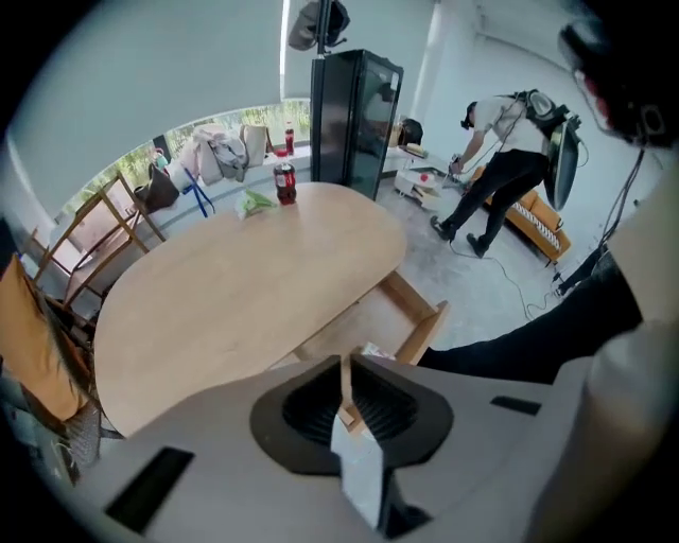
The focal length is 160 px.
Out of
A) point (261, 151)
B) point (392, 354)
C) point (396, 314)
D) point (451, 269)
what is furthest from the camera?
point (451, 269)

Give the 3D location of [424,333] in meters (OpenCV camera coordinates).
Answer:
(0.199, 0.147, 0.356)

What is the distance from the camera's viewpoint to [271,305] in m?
0.28

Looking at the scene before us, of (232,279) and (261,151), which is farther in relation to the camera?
(261,151)

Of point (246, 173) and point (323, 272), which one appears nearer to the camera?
point (323, 272)

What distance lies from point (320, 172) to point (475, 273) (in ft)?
4.40

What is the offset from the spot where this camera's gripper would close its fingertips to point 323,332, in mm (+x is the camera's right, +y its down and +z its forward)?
(-59, 92, 270)

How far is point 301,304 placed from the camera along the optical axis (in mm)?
292

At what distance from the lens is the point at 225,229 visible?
0.39m

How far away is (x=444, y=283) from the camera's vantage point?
96.3 cm

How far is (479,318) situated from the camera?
0.84 meters

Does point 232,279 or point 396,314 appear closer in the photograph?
point 232,279

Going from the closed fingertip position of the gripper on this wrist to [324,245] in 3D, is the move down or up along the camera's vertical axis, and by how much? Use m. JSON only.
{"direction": "up", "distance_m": 0.123}

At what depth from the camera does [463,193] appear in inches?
78.86

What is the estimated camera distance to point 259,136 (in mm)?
720

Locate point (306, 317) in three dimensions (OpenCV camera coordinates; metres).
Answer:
(-0.068, 0.079, 0.279)

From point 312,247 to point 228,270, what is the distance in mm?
202

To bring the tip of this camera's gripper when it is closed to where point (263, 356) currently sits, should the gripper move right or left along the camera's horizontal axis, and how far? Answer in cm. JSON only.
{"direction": "left", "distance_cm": 14.0}

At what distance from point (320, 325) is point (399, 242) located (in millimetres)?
306

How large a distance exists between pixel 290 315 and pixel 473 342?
1.05 meters

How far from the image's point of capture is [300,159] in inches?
39.46

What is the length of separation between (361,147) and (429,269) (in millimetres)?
896

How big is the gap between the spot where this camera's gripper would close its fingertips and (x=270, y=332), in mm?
205

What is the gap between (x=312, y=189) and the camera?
55.3 centimetres

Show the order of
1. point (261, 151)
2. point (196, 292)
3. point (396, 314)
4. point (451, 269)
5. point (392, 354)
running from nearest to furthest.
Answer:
point (196, 292), point (392, 354), point (396, 314), point (261, 151), point (451, 269)

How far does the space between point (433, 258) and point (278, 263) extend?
1.09m

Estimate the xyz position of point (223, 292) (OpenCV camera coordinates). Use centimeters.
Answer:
(-24.9, 3.8, 28.5)
